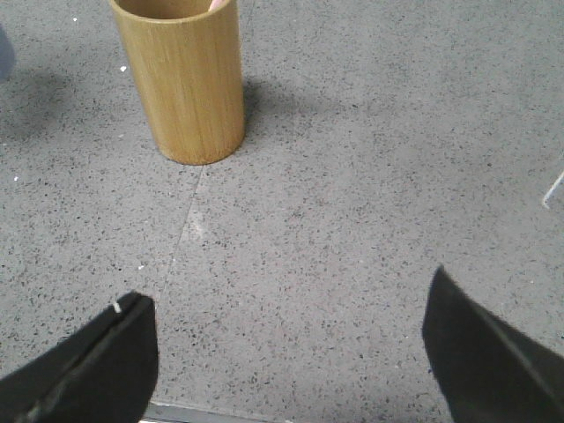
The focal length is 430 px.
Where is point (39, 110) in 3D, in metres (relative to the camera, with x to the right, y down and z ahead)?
(-0.221, -0.083, 0.403)

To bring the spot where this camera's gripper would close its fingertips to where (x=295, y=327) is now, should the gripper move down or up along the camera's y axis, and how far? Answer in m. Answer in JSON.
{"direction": "down", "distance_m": 0.051}

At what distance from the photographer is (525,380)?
0.07 meters

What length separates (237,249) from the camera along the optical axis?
0.32 metres

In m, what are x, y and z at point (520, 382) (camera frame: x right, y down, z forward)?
(0.040, 0.030, 0.072)

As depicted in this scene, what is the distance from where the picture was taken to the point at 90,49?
1.498 ft

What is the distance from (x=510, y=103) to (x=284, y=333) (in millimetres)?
303

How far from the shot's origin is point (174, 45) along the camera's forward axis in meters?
0.27

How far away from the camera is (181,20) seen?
0.856 ft

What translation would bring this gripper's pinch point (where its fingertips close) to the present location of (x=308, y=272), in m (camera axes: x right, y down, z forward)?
(0.018, 0.019, 0.191)

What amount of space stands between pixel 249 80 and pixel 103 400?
375 mm

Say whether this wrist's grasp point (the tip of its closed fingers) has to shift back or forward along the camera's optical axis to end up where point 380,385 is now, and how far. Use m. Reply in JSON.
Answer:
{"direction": "forward", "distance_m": 0.147}

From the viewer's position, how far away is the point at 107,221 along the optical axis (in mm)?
332

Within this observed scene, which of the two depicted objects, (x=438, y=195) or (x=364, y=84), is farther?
(x=364, y=84)

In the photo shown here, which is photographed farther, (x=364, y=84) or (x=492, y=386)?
(x=364, y=84)

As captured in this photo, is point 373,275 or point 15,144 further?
point 15,144

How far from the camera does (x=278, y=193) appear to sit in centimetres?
34.7

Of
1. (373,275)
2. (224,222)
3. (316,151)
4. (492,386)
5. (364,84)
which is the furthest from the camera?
(364,84)

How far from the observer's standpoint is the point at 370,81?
42.6cm

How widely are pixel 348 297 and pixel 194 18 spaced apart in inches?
8.02

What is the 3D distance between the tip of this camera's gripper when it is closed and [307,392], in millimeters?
168

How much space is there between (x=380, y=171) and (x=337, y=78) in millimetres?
121

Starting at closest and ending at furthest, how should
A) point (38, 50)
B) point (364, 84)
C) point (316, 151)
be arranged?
point (316, 151), point (364, 84), point (38, 50)

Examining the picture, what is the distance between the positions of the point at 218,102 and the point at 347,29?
22.9cm

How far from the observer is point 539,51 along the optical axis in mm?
452

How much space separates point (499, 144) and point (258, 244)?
8.96 inches

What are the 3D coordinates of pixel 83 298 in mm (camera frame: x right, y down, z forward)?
(-133, 66, 297)
